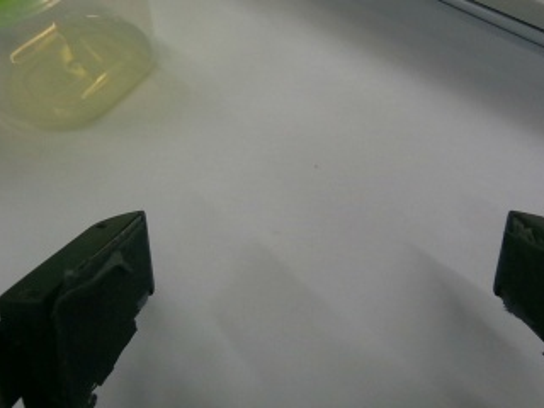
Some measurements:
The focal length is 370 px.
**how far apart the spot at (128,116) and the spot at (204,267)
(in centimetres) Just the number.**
7.9

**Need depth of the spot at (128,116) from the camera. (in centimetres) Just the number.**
16.0

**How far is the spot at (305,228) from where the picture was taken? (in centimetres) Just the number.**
12.6

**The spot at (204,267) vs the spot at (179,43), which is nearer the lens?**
spot at (204,267)

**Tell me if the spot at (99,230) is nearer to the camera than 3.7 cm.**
No

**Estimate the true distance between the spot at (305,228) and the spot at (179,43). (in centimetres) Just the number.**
11.4

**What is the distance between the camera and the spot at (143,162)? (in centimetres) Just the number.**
14.7

